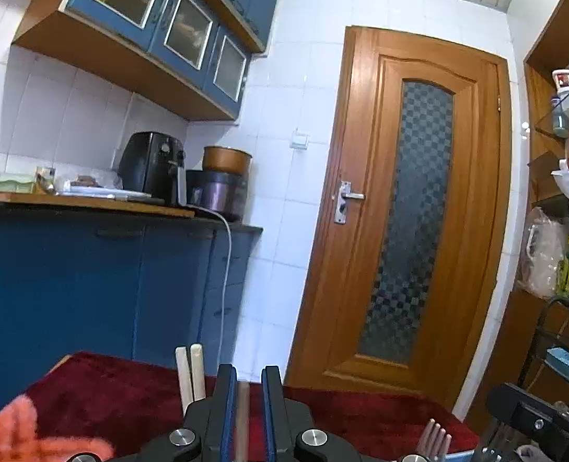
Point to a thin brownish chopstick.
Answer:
(242, 455)

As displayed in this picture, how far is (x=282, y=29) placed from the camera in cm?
155.6

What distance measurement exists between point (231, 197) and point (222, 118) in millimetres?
484

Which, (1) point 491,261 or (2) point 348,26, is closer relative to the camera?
(1) point 491,261

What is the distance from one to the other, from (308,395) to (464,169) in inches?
50.50

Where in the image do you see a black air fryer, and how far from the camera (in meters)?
[154,165], 1.058 meters

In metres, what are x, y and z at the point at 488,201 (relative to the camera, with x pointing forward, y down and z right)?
(1.243, -0.173, 0.913)

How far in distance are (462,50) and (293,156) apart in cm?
108.0

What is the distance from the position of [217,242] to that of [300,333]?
561mm

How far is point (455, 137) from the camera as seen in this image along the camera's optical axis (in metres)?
1.284

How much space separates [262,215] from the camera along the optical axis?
1.547 metres

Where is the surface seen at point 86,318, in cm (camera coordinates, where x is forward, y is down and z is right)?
(62.0, 18.5, -45.3)

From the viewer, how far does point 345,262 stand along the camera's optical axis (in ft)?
4.412

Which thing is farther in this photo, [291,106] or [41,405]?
[291,106]

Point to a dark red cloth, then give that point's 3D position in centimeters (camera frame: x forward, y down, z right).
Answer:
(134, 393), at (29.3, 17.4, -16.5)

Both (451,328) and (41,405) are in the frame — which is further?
(451,328)

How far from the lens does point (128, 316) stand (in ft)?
2.518

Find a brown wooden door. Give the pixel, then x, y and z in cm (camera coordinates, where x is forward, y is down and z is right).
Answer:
(410, 215), at (131.5, -8.2, 54.1)

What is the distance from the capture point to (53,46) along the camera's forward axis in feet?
2.385

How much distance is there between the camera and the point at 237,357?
153.9 centimetres

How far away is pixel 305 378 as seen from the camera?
1365 mm

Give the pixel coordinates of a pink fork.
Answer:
(437,437)
